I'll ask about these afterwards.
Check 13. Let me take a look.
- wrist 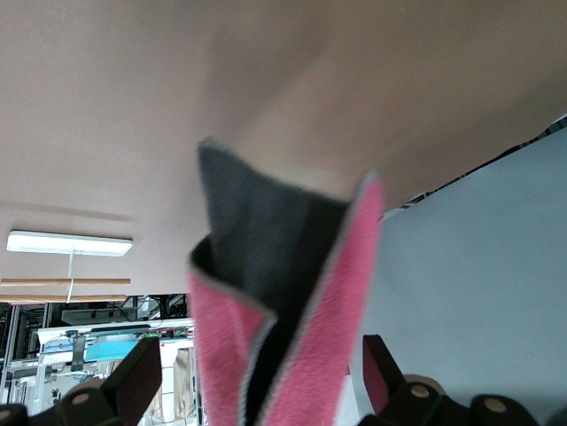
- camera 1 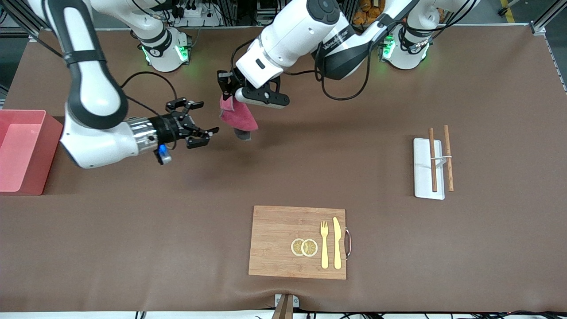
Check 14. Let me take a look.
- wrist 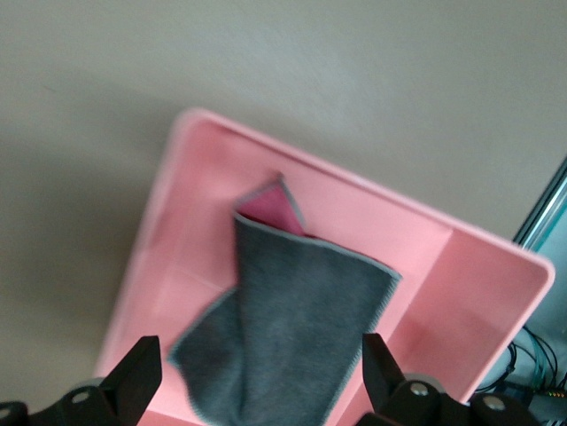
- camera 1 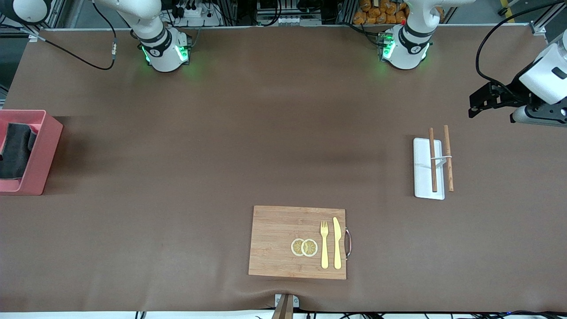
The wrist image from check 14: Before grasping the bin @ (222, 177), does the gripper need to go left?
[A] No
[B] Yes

B

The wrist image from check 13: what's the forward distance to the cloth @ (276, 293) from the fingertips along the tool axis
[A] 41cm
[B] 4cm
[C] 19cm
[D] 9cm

B

